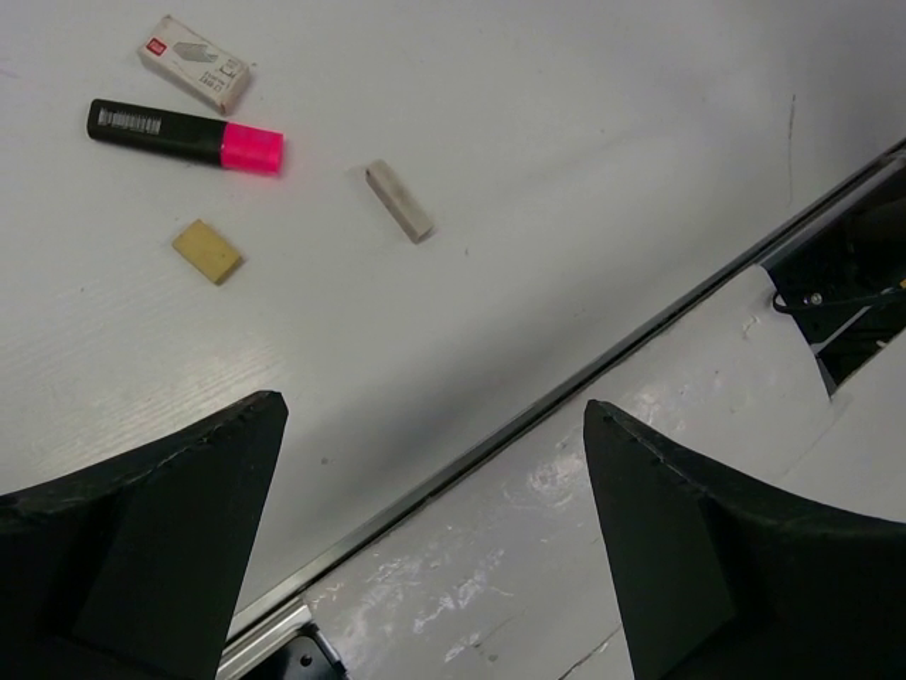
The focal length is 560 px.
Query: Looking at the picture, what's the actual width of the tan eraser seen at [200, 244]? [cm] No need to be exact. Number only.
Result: 2
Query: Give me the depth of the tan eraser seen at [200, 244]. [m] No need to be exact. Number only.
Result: 0.32
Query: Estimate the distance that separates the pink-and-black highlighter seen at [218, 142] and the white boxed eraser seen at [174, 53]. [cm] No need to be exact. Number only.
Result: 6
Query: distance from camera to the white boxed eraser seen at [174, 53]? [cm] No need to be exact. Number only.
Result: 32
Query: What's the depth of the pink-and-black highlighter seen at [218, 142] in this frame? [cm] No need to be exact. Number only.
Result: 32
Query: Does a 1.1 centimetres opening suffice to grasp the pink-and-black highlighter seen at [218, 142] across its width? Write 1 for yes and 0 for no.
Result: 0
